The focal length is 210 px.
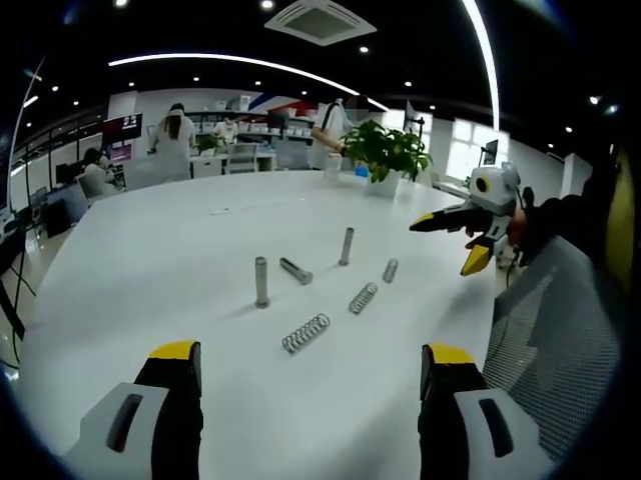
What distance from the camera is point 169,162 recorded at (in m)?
1.656

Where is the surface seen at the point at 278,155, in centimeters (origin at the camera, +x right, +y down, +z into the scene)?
(-48.6, -124.6, 261.4)

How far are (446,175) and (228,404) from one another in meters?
5.245

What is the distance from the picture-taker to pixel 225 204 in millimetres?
547

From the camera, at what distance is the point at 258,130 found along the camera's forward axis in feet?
14.300

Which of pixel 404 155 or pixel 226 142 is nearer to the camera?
pixel 404 155

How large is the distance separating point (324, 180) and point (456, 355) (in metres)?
1.050

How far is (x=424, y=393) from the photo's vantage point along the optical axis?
6.9 centimetres

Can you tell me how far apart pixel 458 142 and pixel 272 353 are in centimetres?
545.5

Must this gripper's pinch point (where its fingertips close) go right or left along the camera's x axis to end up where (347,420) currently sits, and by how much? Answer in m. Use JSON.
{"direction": "right", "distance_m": 0.021}

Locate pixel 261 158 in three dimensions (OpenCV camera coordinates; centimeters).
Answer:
(-81.4, -137.6, 295.7)

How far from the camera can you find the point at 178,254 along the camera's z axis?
29.7cm

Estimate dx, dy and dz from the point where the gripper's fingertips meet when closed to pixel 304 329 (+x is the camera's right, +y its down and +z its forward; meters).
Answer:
(-0.013, 0.020, 0.078)

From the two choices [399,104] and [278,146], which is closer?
[278,146]

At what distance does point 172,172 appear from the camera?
1.719 m

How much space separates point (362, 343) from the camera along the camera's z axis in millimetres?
194

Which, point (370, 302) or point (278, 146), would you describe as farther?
point (278, 146)

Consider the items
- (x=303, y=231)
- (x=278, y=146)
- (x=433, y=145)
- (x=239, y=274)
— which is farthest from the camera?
(x=433, y=145)

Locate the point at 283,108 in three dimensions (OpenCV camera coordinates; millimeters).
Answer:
(-836, -3743, 4722)

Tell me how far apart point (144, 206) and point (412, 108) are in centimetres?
238.5

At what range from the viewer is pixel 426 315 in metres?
0.234

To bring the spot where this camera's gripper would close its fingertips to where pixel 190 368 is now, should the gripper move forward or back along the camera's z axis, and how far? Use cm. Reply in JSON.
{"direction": "back", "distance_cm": 4.8}

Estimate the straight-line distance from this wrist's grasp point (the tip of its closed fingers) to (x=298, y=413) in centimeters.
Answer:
6.9

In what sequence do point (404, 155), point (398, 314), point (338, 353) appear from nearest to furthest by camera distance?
point (338, 353) < point (398, 314) < point (404, 155)

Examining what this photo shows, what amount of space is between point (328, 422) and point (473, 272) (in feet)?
0.728

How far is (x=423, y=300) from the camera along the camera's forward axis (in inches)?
10.31

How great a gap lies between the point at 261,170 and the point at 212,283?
3.109 m
